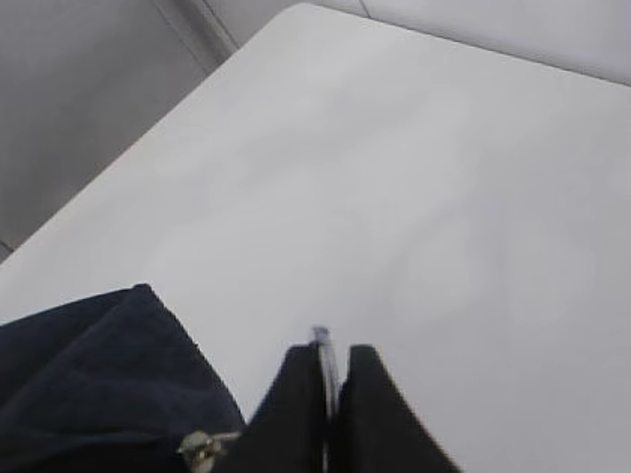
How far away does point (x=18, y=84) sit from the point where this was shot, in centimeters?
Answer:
Maybe 84.8 cm.
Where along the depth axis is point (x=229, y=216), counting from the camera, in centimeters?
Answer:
About 57.5 cm from the camera.
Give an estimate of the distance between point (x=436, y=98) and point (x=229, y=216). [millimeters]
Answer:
Around 182 mm.
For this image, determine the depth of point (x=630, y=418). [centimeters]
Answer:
Roughly 32.1 cm from the viewpoint.
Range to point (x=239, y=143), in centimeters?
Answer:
Around 63.7 cm.
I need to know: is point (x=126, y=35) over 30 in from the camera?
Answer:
Yes.
